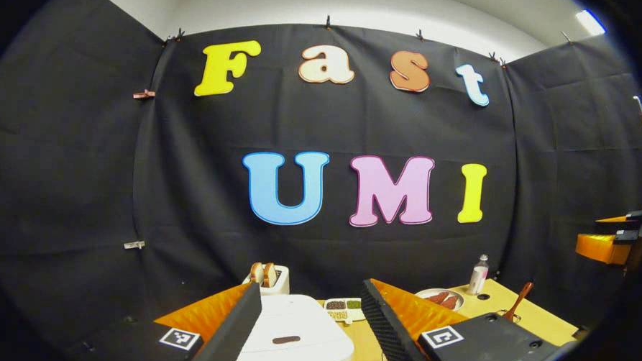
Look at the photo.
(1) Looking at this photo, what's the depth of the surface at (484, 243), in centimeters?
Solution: About 81.5 centimeters.
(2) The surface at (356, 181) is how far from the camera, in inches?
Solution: Depth: 34.6 inches.
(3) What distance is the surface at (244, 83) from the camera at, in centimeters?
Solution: The depth is 85.1 centimeters.
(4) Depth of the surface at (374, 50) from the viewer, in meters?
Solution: I'd estimate 0.863 meters.
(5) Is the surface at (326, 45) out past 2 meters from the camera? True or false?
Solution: False.
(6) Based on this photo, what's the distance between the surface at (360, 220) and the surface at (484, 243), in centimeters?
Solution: That's roughly 61.2 centimeters.
